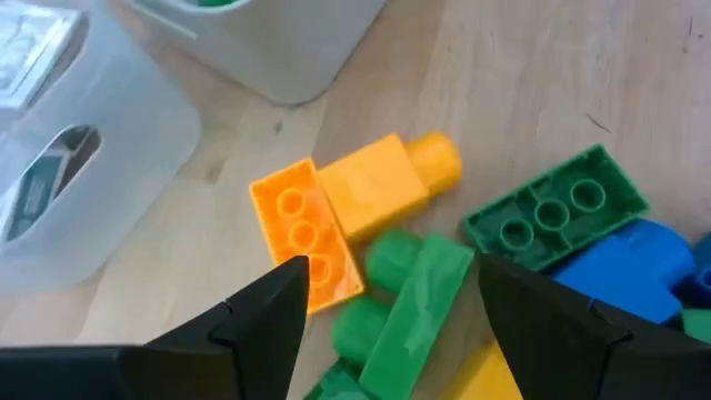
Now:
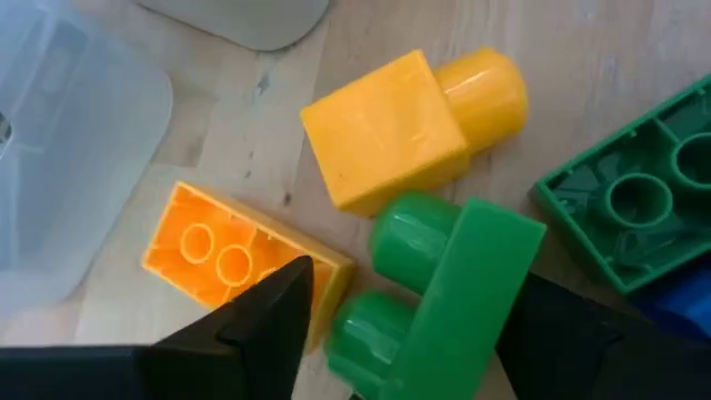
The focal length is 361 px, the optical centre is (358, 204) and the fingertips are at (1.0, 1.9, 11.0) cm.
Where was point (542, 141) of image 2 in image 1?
[470, 192]
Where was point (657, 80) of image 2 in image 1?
[537, 160]
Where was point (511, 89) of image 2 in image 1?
[452, 161]
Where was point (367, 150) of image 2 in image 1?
[362, 195]
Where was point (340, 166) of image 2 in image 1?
[347, 208]
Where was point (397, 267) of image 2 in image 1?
[382, 278]
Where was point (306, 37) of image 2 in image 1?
[314, 100]
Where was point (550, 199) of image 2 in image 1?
[470, 231]
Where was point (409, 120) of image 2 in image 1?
[390, 177]
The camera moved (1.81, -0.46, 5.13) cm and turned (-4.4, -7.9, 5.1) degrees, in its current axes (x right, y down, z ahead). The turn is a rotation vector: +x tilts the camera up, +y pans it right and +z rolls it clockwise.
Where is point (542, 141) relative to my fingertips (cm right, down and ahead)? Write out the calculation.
Same point in image 1: (470, 192)
Lens distortion: small
Corrected for the turn = (470, 192) rotated by (4.4, 7.9, -5.1) degrees = (525, 150)
Disparity in x = 525 - 542 = -17 px
Pixels from centre = 525 - 358 = 167 px
Depth = (focal length * move right - pixels from centre * move ahead) / disparity = (361 * 1.81 - 167 * 5.13) / (-17) = (653.41 - 856.71) / (-17) = -203.3 / (-17) = 12.0 cm
Right of the camera = (x - centre x) * depth / focal length = (542 - 358) * 12.0 / 361 = 6.1 cm
Down from the camera = (y - centre y) * depth / focal length = (141 - 204) * 12.0 / 361 = -2.1 cm
Offset = (right, down, depth) - fingertips = (6.1, -2.1, 12.0) - (1.0, 1.9, 11.0) = (5.1, -4.0, 1.0) cm
Would the fingertips close on that exact spot? no
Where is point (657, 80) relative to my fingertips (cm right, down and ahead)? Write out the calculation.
Same point in image 1: (537, 160)
Lens distortion: small
Corrected for the turn = (537, 160) rotated by (4.4, 7.9, -5.1) degrees = (601, 107)
Disparity in x = 601 - 657 = -56 px
Pixels from centre = 601 - 358 = 243 px
Depth = (focal length * move right - pixels from centre * move ahead) / disparity = (361 * 1.81 - 243 * 5.13) / (-56) = (653.41 - 1246.59) / (-56) = -593.18 / (-56) = 10.6 cm
Right of the camera = (x - centre x) * depth / focal length = (657 - 358) * 10.6 / 361 = 8.8 cm
Down from the camera = (y - centre y) * depth / focal length = (80 - 204) * 10.6 / 361 = -3.6 cm
Offset = (right, down, depth) - fingertips = (8.8, -3.6, 10.6) - (1.0, 1.9, 11.0) = (7.8, -5.5, -0.4) cm
Would the fingertips close on that exact spot? no
